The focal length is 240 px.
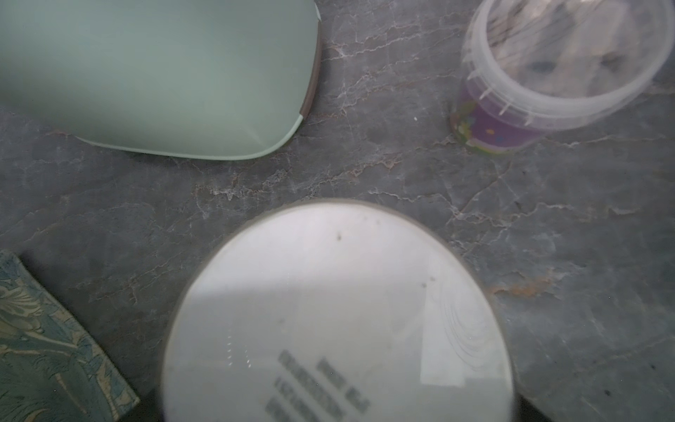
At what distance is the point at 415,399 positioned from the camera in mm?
62

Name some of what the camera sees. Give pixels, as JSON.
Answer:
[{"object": "smooth white-lidded jar", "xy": [336, 309]}]

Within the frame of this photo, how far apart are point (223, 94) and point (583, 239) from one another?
0.695ft

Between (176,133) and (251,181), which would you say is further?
(251,181)

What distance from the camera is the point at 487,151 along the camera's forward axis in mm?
147

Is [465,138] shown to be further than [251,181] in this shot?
No

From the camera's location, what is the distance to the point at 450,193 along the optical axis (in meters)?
0.154

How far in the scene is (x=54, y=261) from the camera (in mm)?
213

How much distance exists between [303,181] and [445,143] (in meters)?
0.102

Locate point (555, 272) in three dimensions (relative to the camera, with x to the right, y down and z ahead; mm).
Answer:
(130, 33, 136)

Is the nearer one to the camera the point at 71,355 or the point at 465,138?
the point at 465,138

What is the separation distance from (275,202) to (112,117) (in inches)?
3.96

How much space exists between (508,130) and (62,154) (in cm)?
37.0

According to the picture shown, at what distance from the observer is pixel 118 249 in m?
0.201

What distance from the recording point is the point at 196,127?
5.22 inches

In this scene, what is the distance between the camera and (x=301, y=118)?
169mm

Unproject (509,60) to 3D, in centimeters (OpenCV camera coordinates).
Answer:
(7.7, -6.0, 10.2)

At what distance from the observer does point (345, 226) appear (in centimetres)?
7.6
